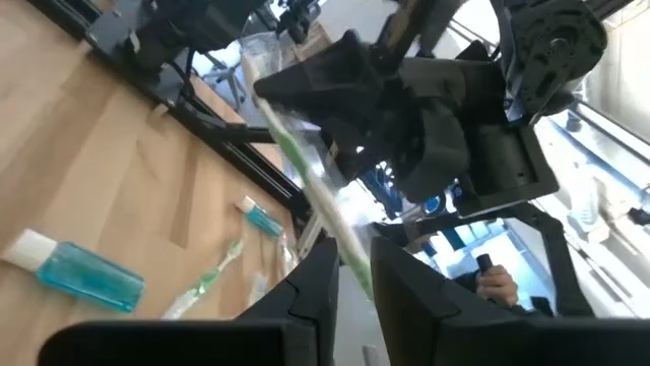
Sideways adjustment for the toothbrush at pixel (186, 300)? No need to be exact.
Left: 15 centimetres
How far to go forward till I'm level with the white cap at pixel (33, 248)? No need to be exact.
9 centimetres
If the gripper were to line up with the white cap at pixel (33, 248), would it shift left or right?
Left
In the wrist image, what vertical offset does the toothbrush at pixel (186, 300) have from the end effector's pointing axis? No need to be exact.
Down: 16 centimetres
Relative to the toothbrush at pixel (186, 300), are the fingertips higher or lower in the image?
Higher
